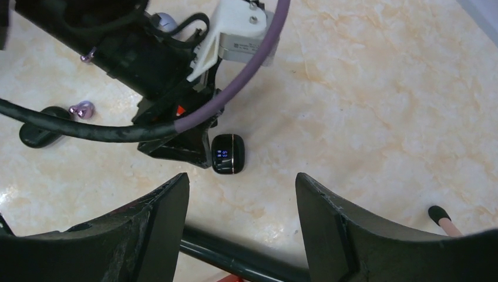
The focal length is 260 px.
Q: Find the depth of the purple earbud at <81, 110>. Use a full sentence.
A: The camera's distance to the purple earbud at <81, 110> comes out to 342 millimetres.
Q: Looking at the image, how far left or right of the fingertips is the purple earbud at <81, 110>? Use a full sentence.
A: The side offset from the fingertips to the purple earbud at <81, 110> works out to 223 millimetres left.
